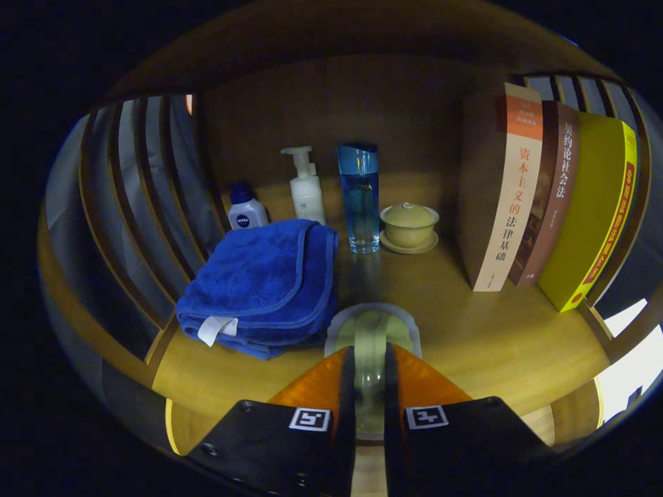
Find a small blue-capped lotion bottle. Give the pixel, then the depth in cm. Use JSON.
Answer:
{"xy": [246, 206], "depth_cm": 39.7}

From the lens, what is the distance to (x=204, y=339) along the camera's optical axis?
20.5 centimetres

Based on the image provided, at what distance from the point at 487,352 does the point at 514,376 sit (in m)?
0.048

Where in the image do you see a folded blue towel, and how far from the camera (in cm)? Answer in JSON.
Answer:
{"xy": [263, 283], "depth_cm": 24.0}

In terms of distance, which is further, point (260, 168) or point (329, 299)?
point (260, 168)

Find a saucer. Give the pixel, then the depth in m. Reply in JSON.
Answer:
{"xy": [410, 250], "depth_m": 0.361}

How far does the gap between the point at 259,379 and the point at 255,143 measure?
42.2 centimetres

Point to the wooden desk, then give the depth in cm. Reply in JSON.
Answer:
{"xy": [494, 340], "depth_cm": 19.0}

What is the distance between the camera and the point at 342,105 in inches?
12.50

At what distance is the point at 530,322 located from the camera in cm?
19.0

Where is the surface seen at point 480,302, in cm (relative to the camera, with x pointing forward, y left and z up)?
(24.5, -19.1, -8.1)

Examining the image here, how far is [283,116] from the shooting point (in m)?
0.337

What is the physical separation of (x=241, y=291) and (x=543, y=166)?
0.391 m

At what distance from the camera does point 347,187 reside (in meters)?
0.338

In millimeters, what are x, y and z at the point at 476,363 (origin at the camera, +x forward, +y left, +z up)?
(171, -143, -136)

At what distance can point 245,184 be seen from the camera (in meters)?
0.398

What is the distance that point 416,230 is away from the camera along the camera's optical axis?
1.093 ft

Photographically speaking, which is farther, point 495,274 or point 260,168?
point 260,168

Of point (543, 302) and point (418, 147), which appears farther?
point (418, 147)

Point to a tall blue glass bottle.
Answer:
(359, 196)

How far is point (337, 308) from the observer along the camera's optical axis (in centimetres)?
28.8

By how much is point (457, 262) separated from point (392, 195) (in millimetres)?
182

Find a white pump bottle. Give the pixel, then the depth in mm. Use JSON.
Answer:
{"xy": [306, 187], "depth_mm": 373}
